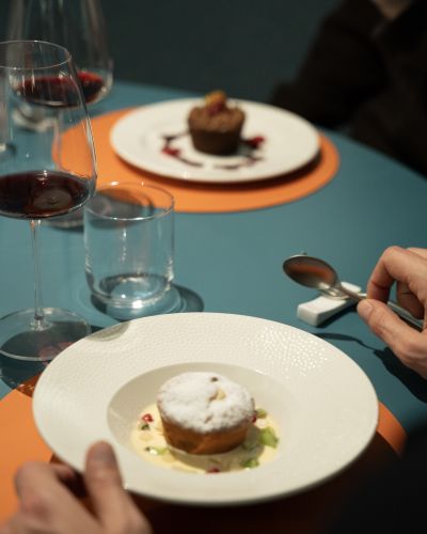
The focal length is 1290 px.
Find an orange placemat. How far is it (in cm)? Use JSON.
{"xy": [218, 191], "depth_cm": 146.5}
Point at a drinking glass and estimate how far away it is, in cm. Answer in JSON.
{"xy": [131, 250], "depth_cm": 126.2}
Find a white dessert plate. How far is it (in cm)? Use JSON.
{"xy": [225, 348], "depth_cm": 107.5}
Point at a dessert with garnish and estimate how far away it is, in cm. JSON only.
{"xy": [204, 426], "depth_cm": 97.1}
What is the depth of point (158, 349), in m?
1.068
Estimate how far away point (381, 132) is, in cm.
195.8
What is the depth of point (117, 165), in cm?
151.7
